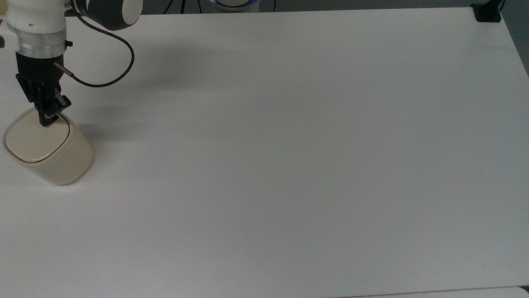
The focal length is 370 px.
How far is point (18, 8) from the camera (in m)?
0.564
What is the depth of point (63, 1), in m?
0.599
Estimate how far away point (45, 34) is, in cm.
60.2
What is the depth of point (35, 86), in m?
0.700
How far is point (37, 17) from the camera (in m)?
0.580
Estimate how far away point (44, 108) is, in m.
0.723
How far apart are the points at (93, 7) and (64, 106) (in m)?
0.202
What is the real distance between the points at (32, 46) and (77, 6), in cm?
10.1
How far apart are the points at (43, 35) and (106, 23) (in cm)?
9.9
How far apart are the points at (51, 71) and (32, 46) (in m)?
0.061
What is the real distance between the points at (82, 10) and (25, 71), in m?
0.148
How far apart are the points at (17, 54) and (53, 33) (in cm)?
8.4
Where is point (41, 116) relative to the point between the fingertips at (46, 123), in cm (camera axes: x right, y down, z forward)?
0.6, -1.2, -2.5
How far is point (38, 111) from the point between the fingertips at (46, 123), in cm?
3.7
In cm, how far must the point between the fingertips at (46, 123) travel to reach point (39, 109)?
4.4
